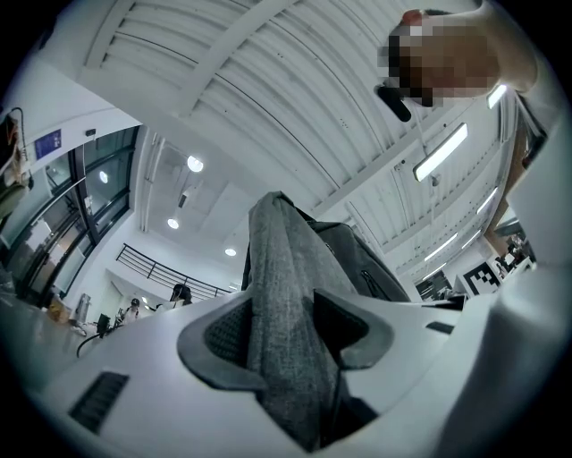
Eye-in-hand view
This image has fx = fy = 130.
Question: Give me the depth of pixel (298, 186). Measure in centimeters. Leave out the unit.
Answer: 158.0

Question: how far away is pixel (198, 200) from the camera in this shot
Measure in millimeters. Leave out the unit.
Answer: 3603

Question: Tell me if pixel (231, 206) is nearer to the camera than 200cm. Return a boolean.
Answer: false

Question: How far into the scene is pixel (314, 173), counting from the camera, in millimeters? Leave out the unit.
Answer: 1483

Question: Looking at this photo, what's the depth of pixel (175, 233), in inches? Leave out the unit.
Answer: 168.0

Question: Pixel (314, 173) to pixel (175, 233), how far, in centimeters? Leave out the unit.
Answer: 532.4

